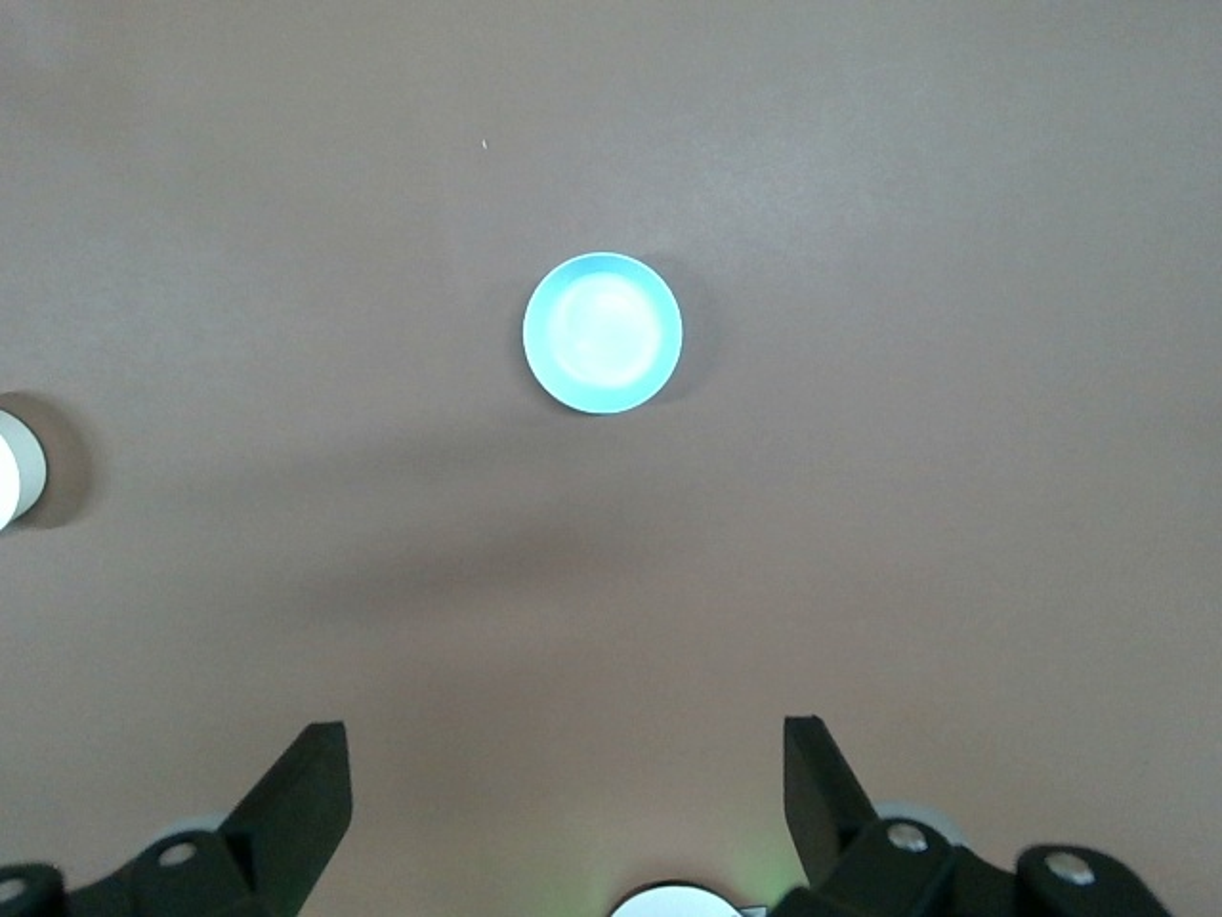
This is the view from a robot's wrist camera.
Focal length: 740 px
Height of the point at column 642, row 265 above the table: 3.0 centimeters
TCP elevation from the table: 45.8 centimeters
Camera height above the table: 60.5 centimeters
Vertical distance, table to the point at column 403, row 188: 0.0 centimeters
